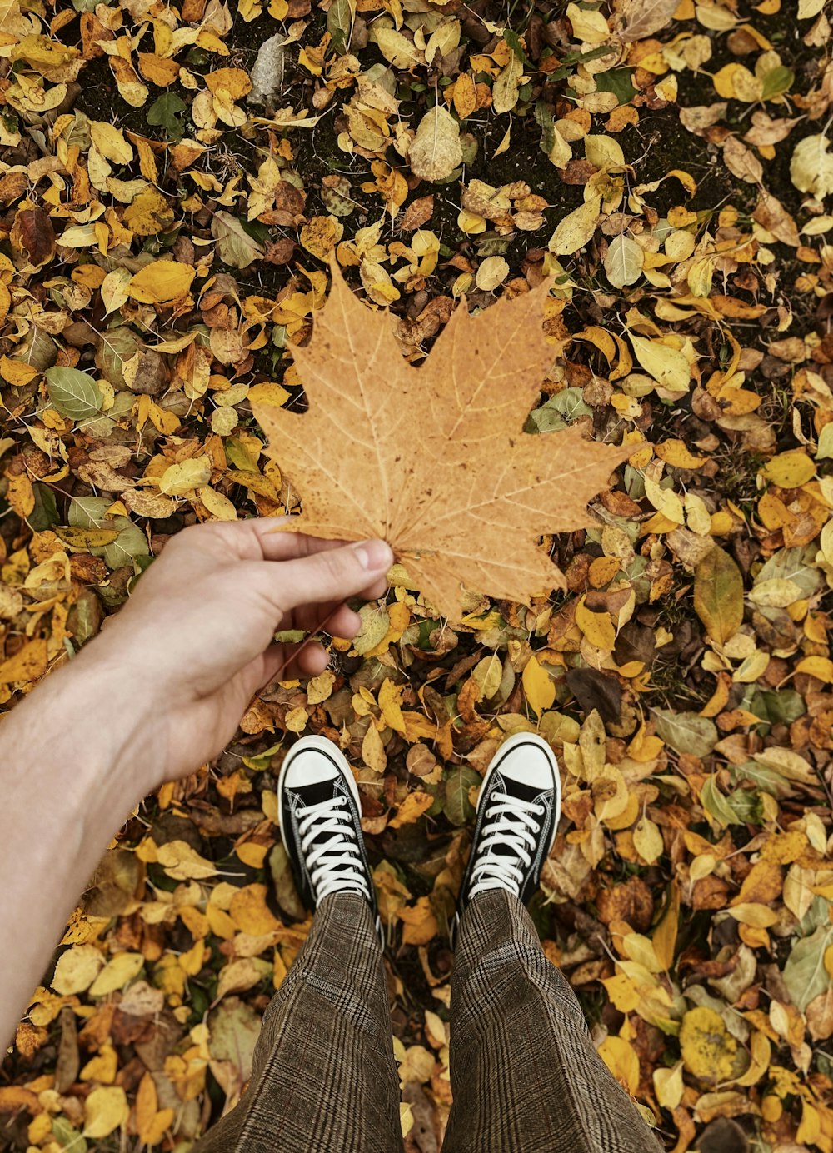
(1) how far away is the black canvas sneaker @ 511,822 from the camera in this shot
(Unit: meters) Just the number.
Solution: 0.883
